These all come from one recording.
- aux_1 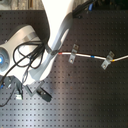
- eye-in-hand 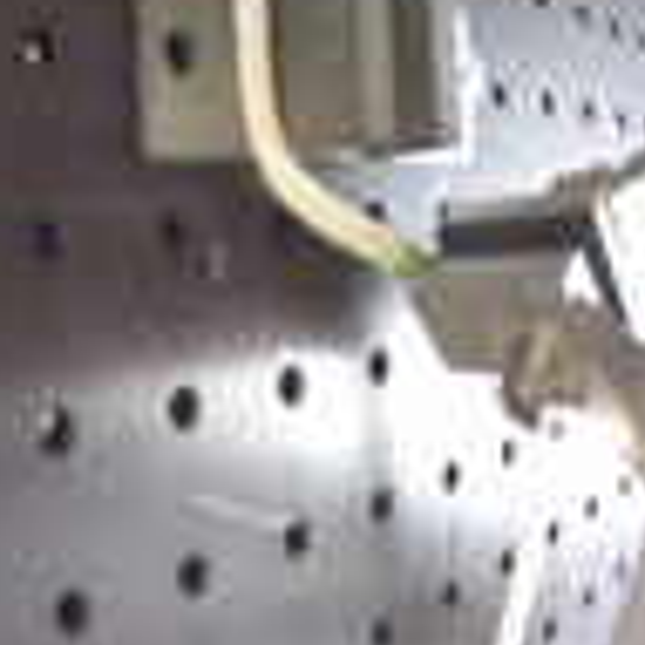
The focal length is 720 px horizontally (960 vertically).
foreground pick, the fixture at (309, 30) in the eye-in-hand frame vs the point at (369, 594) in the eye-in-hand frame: the fixture at (309, 30) in the eye-in-hand frame
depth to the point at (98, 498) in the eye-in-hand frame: 120 millimetres
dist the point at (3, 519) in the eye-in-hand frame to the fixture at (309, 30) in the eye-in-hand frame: 83 millimetres
